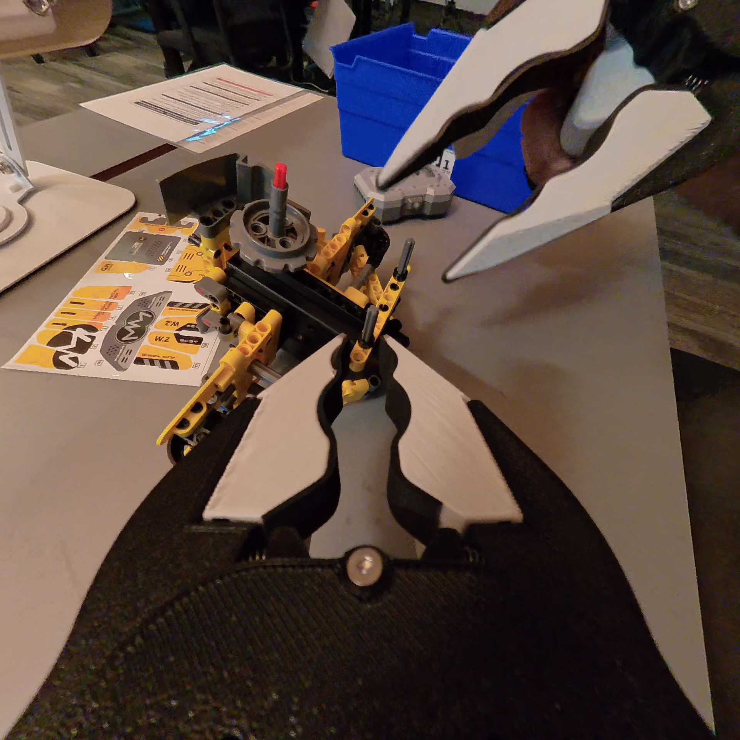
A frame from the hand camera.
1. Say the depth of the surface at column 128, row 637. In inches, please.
1.9 inches
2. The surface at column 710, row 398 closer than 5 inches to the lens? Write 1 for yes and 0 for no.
0
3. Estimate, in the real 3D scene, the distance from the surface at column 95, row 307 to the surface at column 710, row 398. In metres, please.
0.484 metres
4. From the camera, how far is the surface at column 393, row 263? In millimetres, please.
304 millimetres
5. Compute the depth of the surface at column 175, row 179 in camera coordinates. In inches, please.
5.0 inches
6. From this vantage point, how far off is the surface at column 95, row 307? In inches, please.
9.5 inches
